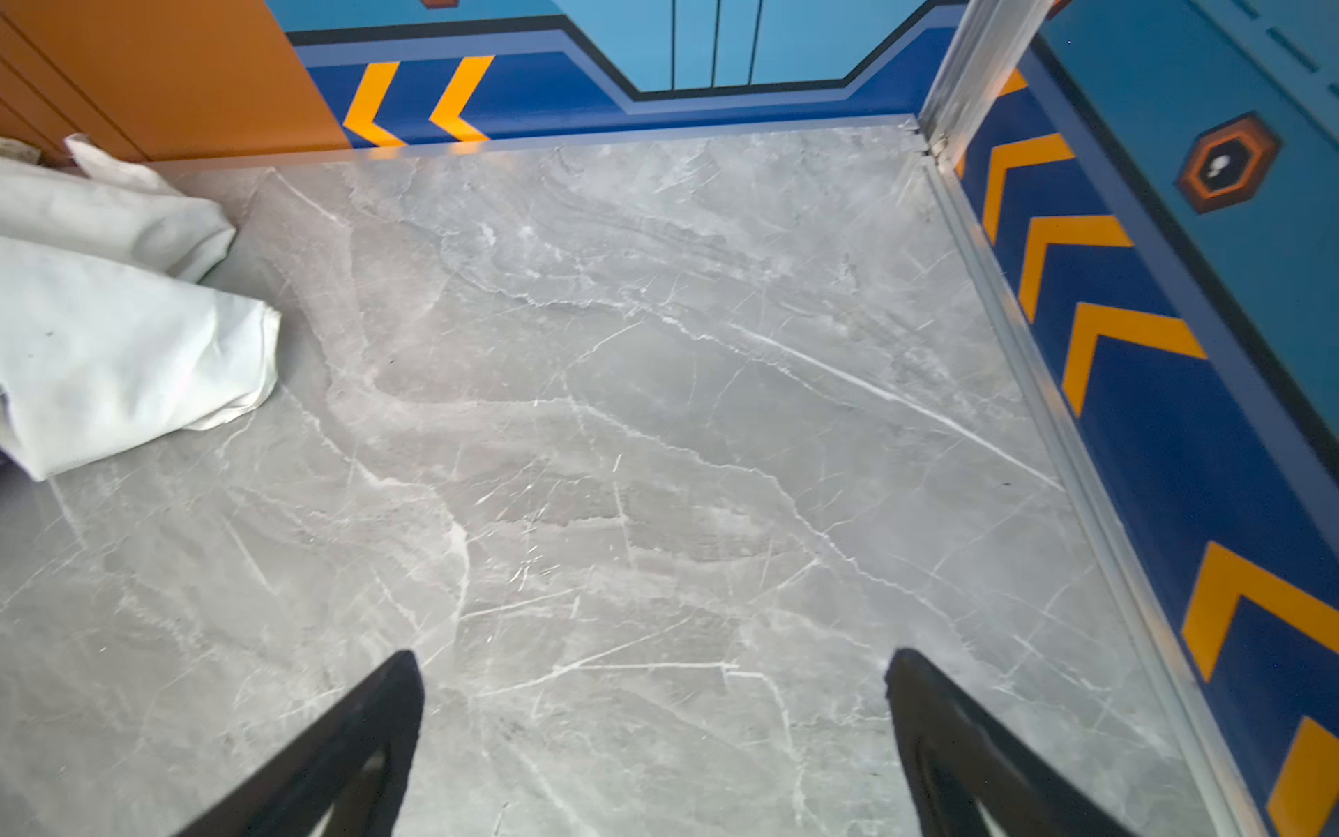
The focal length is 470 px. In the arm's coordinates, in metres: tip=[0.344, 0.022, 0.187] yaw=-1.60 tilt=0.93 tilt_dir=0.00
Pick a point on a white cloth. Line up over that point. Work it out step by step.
White cloth: at (137, 356)
Spot straight below the gripper: (664, 662)
Offset right in the picture ≈ -0.318 m
Offset up in the picture ≈ 0.158 m
Picture right, in the arm's axes = (cos(yaw), sin(yaw)) = (cos(-1.60), sin(-1.60)) = (-0.029, -1.000)
Picture up, in the arm's axes = (-sin(yaw), cos(yaw)) = (1.000, -0.029)
Move = offset right * picture right + offset up * picture up = -0.318 * (-0.029, -1.000) + 0.158 * (1.000, -0.029) = (0.167, 0.313) m
Target = tip + move = (0.344, 0.022) + (0.167, 0.313) = (0.511, 0.335) m
Length of the move = sqrt(0.167^2 + 0.313^2) = 0.355 m
Lined up before moving (within 0.02 m)? 0.355 >= 0.02, so no
